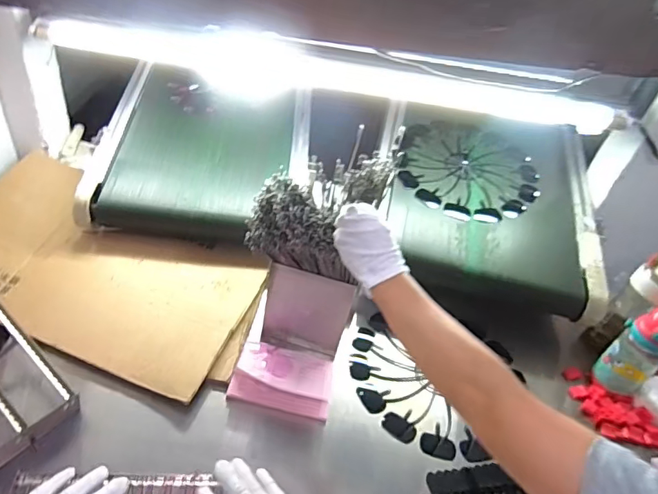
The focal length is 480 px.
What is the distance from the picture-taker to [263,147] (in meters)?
1.130

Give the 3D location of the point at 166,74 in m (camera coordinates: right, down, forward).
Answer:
(-0.437, -0.461, 1.237)

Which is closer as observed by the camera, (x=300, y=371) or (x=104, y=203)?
(x=300, y=371)

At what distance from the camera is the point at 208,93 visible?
1.227 meters

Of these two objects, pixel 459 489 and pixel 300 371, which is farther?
pixel 300 371

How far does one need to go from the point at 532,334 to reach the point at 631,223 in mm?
323

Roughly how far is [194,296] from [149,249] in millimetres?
162

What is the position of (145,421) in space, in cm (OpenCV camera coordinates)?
(-30.9, 29.3, 76.4)

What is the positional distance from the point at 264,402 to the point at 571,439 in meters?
0.492

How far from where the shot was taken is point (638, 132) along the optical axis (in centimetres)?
102.6

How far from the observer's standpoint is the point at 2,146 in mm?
1020

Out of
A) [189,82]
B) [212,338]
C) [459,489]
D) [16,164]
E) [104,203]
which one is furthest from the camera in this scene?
[189,82]

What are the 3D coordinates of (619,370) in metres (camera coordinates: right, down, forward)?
(0.517, 0.224, 0.922)

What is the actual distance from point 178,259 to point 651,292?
894mm

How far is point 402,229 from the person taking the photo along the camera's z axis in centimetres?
100.4

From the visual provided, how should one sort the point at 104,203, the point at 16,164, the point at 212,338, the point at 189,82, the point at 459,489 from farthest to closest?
1. the point at 189,82
2. the point at 16,164
3. the point at 104,203
4. the point at 212,338
5. the point at 459,489

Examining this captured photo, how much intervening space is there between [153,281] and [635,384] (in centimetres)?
92.1

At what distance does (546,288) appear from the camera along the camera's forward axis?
99.3 centimetres

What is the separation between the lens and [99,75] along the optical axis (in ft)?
3.796

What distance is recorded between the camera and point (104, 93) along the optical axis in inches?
46.83

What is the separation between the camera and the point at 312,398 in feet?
2.623

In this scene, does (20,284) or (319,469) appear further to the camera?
(319,469)

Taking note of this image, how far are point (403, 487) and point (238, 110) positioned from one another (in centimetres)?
91.6
